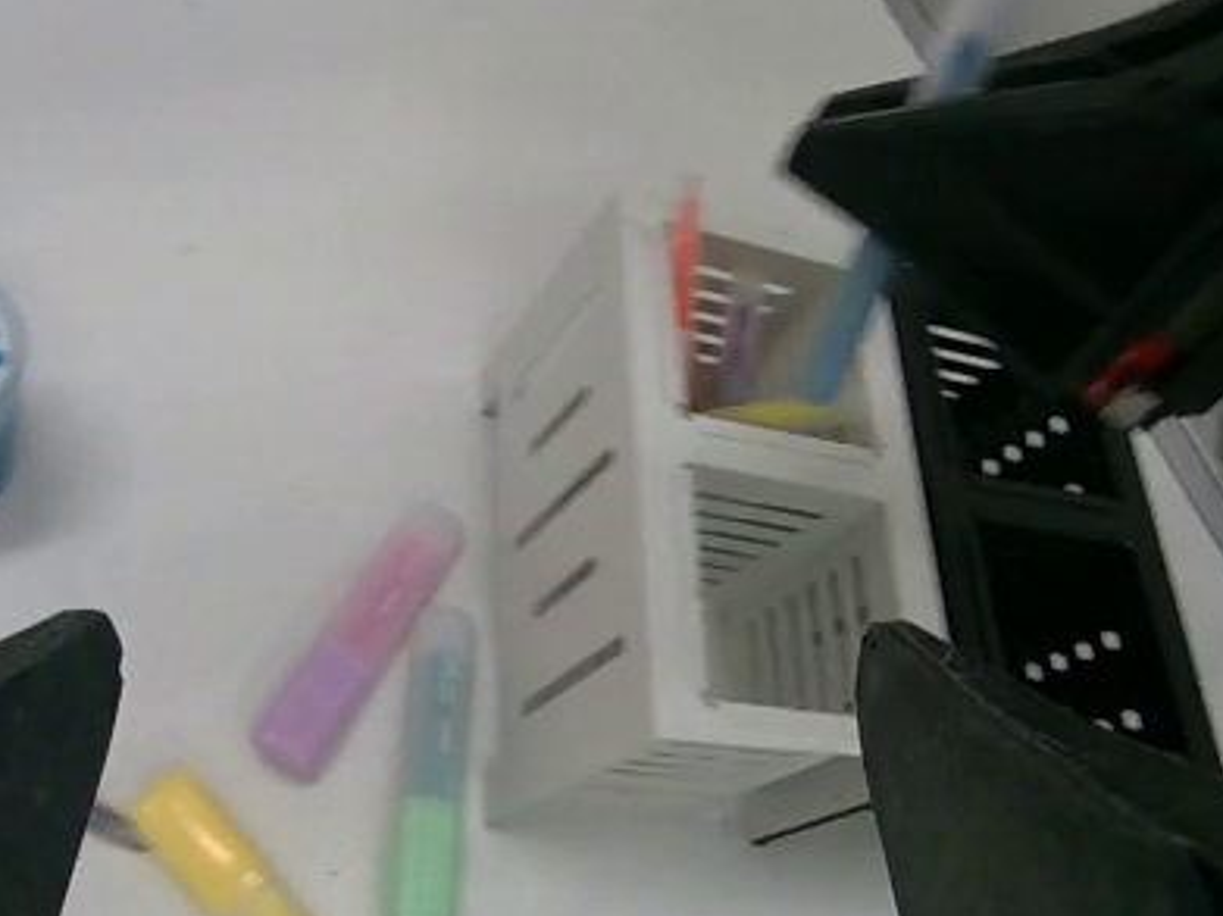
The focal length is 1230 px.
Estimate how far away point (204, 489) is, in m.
0.446
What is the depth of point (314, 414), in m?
0.477
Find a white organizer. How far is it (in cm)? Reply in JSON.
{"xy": [645, 645], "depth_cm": 34.1}
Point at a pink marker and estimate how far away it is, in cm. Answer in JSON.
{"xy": [304, 723], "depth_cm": 40.9}
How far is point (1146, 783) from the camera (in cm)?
9.2
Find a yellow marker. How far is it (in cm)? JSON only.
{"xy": [186, 826], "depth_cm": 37.9}
